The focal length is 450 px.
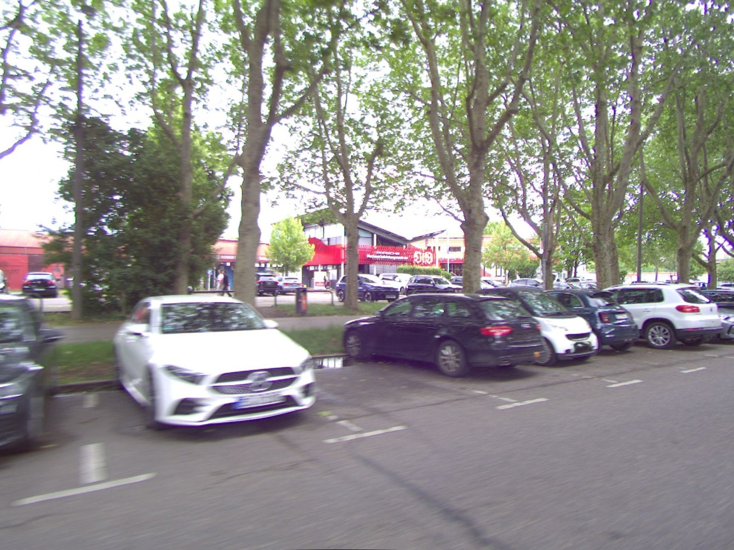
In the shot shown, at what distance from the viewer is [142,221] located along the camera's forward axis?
51.2ft

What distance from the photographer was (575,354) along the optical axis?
9847 millimetres

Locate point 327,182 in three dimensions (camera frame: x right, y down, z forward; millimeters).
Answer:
(-2079, -4693, 23677)

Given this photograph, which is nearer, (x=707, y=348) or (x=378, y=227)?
(x=707, y=348)

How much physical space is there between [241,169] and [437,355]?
6.02 meters

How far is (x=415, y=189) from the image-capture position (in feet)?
97.3

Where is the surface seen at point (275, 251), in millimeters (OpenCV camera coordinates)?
(-8090, -1997, 39753)

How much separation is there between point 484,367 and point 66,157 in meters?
17.3

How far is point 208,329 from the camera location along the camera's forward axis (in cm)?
536

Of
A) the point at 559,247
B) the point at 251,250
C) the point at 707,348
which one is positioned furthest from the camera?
the point at 559,247

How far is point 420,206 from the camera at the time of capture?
28181 millimetres

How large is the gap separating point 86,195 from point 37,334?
40.4ft

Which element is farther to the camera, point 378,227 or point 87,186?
point 378,227

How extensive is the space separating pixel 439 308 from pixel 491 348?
1.21 m

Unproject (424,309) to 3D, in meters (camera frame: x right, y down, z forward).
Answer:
(1.14, 0.65, 9.02)

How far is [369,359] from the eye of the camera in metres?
9.53

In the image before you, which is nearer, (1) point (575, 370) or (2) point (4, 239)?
(1) point (575, 370)

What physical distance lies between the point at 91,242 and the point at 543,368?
13.7m

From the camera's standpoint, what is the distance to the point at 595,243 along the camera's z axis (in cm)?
1831

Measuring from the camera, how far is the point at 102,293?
51.5ft

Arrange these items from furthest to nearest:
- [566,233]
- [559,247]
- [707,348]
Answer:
[566,233], [559,247], [707,348]

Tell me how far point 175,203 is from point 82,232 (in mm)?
4138

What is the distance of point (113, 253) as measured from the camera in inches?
567
